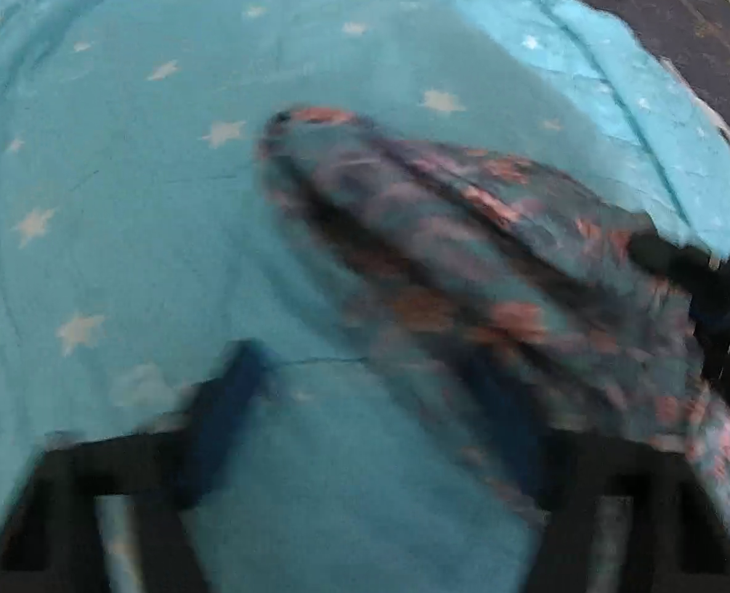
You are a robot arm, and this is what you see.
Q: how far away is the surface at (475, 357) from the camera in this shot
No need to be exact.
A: 11 cm.
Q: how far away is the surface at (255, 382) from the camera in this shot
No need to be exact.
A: 11 cm.
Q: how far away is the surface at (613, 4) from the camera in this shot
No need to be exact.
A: 44 cm.
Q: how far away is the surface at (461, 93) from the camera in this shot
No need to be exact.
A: 21 cm.
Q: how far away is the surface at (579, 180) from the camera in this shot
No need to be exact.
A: 19 cm.
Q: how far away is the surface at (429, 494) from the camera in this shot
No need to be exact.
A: 10 cm.
